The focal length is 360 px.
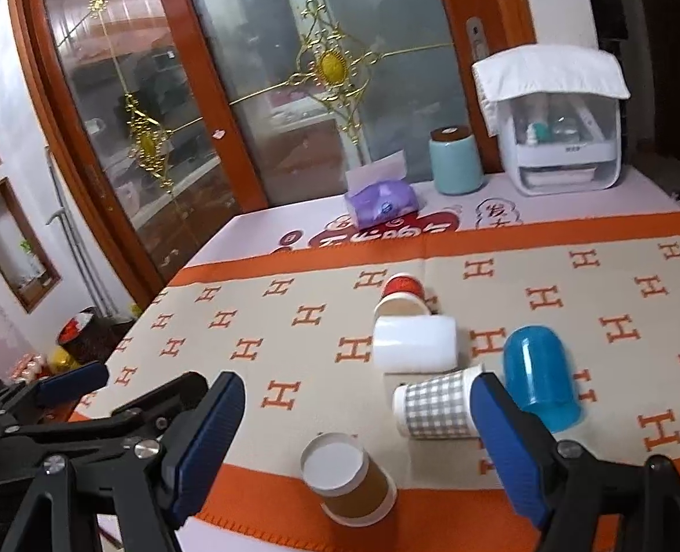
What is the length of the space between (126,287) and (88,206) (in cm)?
39.8

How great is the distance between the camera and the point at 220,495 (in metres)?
0.322

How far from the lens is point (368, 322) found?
0.487 metres

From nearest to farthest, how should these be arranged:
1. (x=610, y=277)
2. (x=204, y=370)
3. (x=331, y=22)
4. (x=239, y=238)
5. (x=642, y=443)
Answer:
(x=642, y=443) → (x=610, y=277) → (x=204, y=370) → (x=331, y=22) → (x=239, y=238)

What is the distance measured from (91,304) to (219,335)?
1279mm

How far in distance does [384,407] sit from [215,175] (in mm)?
978

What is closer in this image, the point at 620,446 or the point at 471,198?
the point at 620,446

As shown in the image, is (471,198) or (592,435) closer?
(592,435)

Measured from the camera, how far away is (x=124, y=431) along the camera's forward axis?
111 millimetres

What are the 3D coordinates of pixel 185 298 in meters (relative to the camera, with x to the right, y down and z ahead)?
(-0.332, 0.047, 0.709)

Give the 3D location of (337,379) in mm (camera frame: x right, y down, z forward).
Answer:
(-4, 126, 419)

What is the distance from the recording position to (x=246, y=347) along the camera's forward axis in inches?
20.40

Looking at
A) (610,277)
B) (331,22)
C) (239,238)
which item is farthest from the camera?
(239,238)

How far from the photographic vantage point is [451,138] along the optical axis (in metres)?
0.663

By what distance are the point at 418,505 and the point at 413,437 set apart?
0.067 meters

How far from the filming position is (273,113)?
855 mm

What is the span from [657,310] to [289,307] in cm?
55.1

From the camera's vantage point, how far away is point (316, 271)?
0.636 meters

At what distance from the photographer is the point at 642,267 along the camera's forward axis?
1.254 ft

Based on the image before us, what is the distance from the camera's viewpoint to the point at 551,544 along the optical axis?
1.81 inches

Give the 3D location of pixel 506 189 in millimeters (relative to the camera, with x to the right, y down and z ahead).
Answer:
(356, -187, 685)

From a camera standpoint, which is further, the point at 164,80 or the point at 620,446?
the point at 164,80

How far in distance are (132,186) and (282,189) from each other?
67.3 cm
